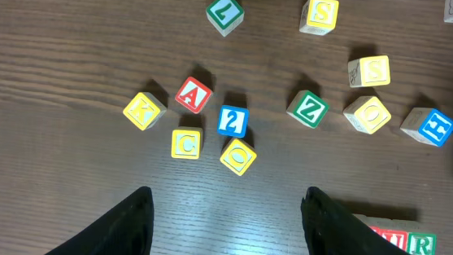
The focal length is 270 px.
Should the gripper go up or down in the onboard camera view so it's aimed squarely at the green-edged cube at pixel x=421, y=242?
Nudge it down.
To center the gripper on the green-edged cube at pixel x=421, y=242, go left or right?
Right, as far as I can tell.
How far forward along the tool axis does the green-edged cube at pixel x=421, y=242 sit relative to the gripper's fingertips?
I'd say 11.8 cm.
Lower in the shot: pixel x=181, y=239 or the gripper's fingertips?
Pixel x=181, y=239 is lower in the shot.
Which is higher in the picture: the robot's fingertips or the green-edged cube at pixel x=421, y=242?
In the picture, the robot's fingertips appear higher than the green-edged cube at pixel x=421, y=242.
